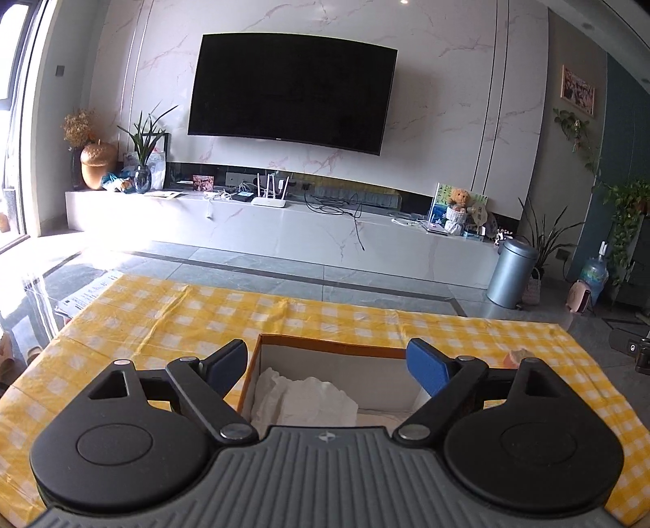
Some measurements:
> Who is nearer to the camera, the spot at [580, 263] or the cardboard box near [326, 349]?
the cardboard box near [326, 349]
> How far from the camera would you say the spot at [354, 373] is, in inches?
About 13.3 inches from the camera.
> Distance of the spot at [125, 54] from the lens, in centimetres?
Looks like 139.5 centimetres.
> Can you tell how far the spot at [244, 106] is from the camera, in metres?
It's about 1.539 metres away.
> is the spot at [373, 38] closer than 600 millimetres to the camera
no
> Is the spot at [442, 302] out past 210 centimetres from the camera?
no
